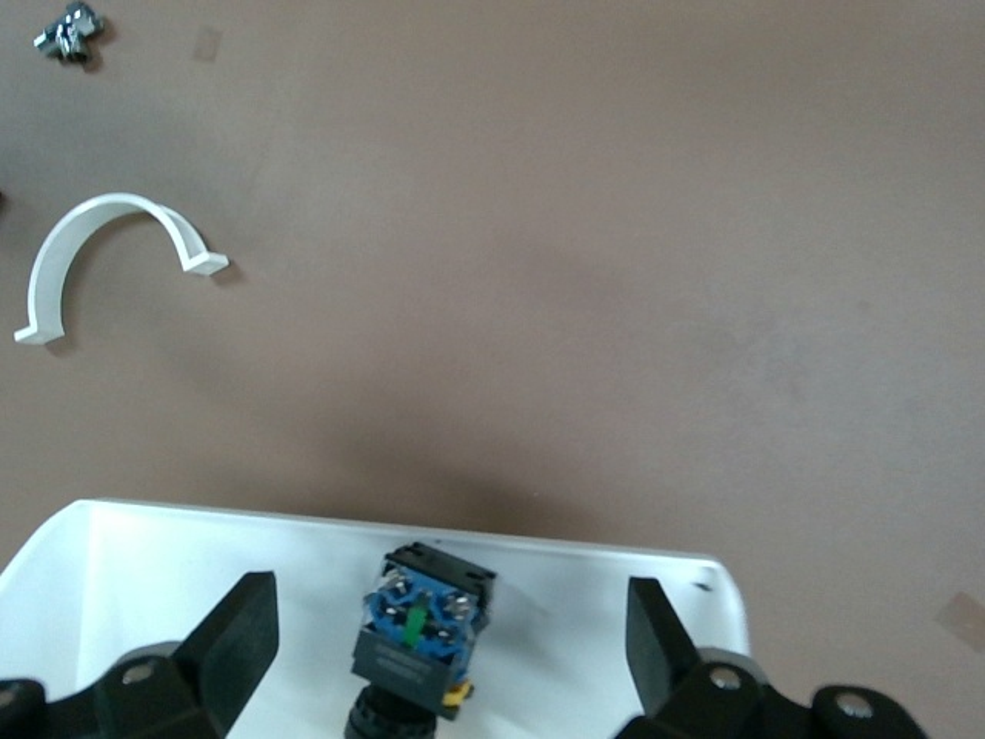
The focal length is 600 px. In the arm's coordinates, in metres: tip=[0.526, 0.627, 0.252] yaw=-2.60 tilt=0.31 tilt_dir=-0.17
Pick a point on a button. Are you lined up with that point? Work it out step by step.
Button: pixel (447, 604)
Where the gripper would land: (494, 553)
Offset right in the image ≈ -0.011 m
Offset up in the image ≈ -0.012 m
Image right, in the arm's axes = (cos(yaw), sin(yaw)) = (cos(-2.60), sin(-2.60)) = (-0.857, -0.516)
Image up, in the arm's axes = (-sin(yaw), cos(yaw)) = (0.516, -0.857)
Move = offset right · image right + offset up · image up = -0.011 · (-0.857, -0.516) + (-0.012) · (0.516, -0.857) = (0.003, 0.016) m
Goal = tip + move = (0.526, 0.627) + (0.003, 0.016) = (0.529, 0.643) m
Length of the move = √(0.003² + 0.016²) = 0.016 m
Lined up (within 0.02 m)? 0.016 < 0.02, so yes
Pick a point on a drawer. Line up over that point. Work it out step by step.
Drawer: pixel (170, 578)
Where the gripper would land: (494, 553)
Offset right in the image ≈ -0.138 m
Offset up in the image ≈ -0.018 m
Image right, in the arm's axes = (cos(yaw), sin(yaw)) = (cos(-2.60), sin(-2.60)) = (-0.857, -0.516)
Image up, in the arm's axes = (-sin(yaw), cos(yaw)) = (0.516, -0.857)
Move = offset right · image right + offset up · image up = -0.138 · (-0.857, -0.516) + (-0.018) · (0.516, -0.857) = (0.109, 0.087) m
Goal = tip + move = (0.526, 0.627) + (0.109, 0.087) = (0.635, 0.714) m
Length of the move = √(0.109² + 0.087²) = 0.139 m
Lined up already (within 0.02 m)? 0.139 ≥ 0.02, so no
